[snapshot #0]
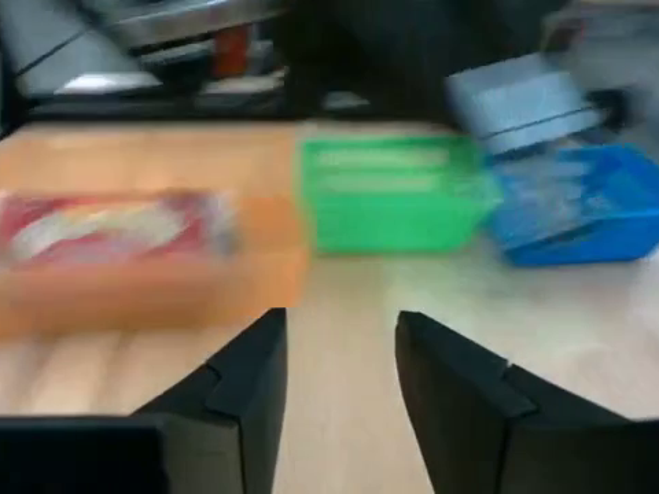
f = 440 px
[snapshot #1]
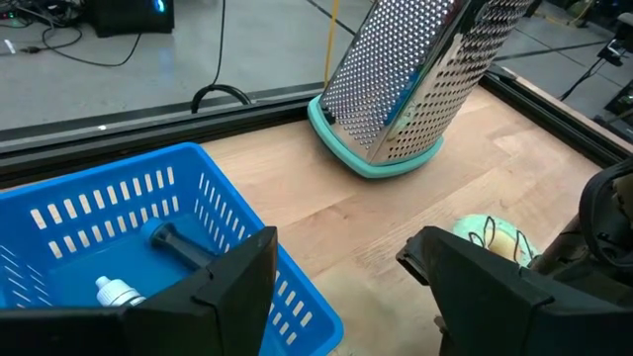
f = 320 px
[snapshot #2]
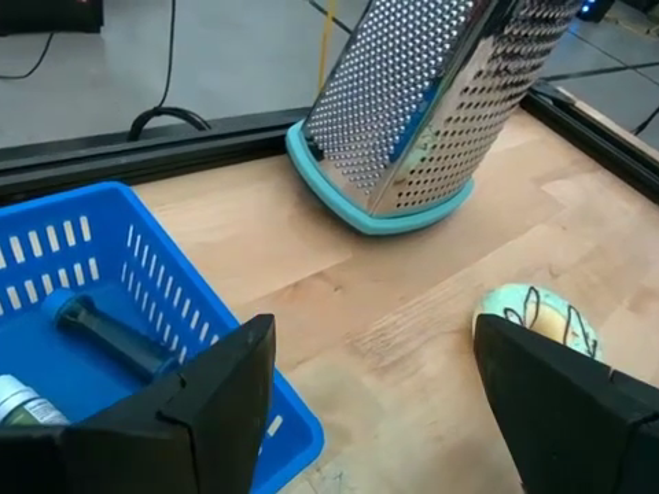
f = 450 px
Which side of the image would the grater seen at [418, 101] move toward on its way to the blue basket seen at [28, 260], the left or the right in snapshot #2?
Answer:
Left
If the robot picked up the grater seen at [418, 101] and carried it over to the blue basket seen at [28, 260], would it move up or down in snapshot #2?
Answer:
Down
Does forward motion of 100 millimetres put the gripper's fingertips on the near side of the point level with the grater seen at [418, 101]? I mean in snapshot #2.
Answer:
Yes
